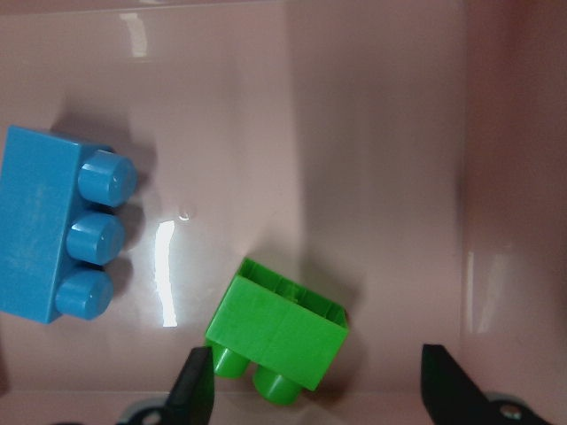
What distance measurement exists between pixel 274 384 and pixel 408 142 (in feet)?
0.483

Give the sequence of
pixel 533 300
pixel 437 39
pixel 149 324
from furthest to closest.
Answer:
pixel 149 324, pixel 437 39, pixel 533 300

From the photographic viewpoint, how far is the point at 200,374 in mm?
129

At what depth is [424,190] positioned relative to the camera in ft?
0.742

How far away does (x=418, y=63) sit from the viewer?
0.716 feet

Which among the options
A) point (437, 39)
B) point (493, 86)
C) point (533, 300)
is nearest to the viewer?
point (533, 300)

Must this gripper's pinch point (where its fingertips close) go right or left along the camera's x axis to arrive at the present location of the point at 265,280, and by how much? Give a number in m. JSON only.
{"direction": "left", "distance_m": 0.023}

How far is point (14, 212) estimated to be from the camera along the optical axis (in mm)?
203

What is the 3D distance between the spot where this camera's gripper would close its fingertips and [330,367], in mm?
88

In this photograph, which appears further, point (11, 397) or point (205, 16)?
point (11, 397)

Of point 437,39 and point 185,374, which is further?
point 437,39

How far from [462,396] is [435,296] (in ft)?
0.407

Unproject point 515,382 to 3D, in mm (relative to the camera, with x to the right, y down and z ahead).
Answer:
(102, 75, 182)

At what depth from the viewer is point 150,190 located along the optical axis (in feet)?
0.763

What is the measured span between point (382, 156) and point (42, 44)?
0.197 m

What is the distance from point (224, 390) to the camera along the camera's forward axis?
24.6 cm

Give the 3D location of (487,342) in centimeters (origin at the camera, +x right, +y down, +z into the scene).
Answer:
(10.2, 6.5, 20.7)

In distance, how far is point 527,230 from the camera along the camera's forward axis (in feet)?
0.551

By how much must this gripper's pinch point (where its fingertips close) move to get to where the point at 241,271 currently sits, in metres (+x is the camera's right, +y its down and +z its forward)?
(-0.036, -0.026, 0.064)

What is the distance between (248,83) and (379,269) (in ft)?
0.413

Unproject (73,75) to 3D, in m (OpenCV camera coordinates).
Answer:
(-0.117, -0.076, 0.227)

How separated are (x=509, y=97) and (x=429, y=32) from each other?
2.48 inches

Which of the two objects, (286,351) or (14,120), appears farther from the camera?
(14,120)

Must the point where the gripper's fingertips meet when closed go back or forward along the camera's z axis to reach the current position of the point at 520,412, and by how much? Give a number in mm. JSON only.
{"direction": "back", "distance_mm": 57}

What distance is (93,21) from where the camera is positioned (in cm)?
22.3

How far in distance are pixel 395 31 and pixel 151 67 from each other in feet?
0.433

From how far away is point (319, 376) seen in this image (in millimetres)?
208
